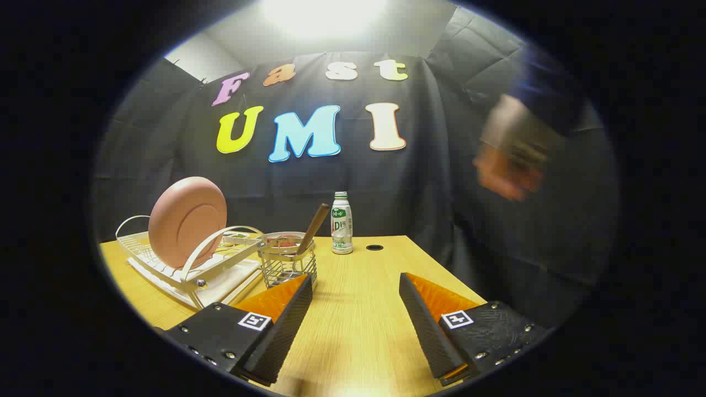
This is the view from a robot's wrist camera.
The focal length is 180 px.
> Which sits in front relative to the camera, the table near (358,331) or the small plastic bottle near (342,223)?
the table
> Which sits in front relative to the camera, point (327,81) or point (410,299)?
point (410,299)
> How far away does point (386,136) sit from the point where this was shot? Roughly is fine.
around 27 inches
> Estimate the real-world distance between the small plastic bottle near (342,223) and the table near (358,331). Roughly is fine.
around 12 inches
> Quick check: how far is point (313,166) from point (241,155)? Roughly is fine.
around 15 inches
> Determine whether point (241,155) is positioned at a distance of less than 60 inches from the camera.
yep
